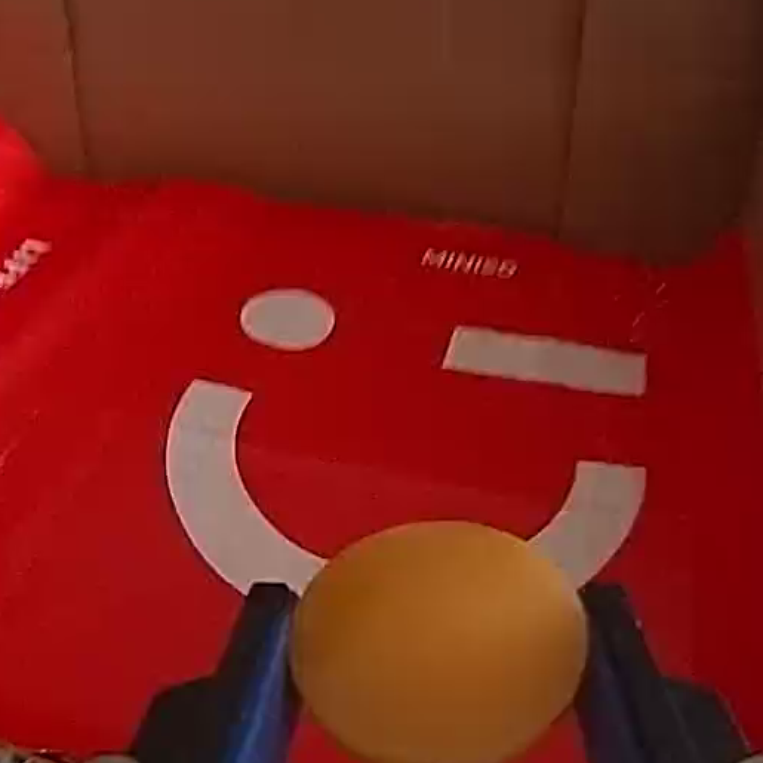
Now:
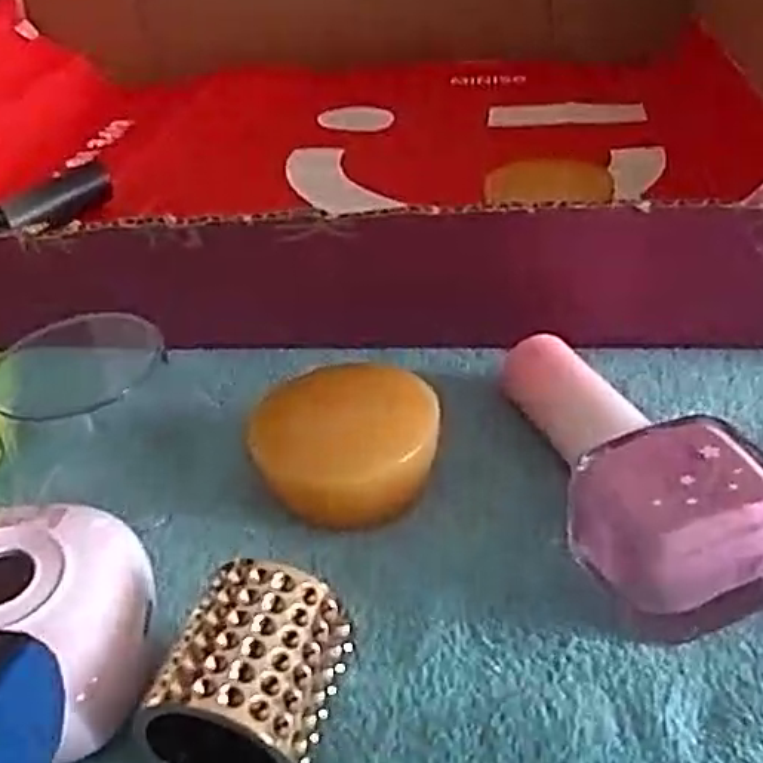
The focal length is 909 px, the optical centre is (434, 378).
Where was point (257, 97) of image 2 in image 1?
[189, 244]
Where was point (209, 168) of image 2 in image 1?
[89, 393]
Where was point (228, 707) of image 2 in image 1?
out of view
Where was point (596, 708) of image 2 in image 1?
out of view
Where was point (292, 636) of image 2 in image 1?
out of view
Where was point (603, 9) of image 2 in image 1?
[630, 194]
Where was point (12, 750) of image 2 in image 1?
out of view
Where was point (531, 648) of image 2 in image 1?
out of view
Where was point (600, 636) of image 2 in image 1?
out of view
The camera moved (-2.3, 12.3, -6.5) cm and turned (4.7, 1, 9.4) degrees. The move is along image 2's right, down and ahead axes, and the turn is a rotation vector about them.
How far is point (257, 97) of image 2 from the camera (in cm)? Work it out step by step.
Same point in image 1: (189, 244)
Lens distortion: too large to triangulate
Depth by eye ≈ 40.1 cm
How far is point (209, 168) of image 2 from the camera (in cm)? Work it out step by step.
Same point in image 1: (89, 393)
Lens distortion: too large to triangulate
Depth by eye ≈ 32.8 cm
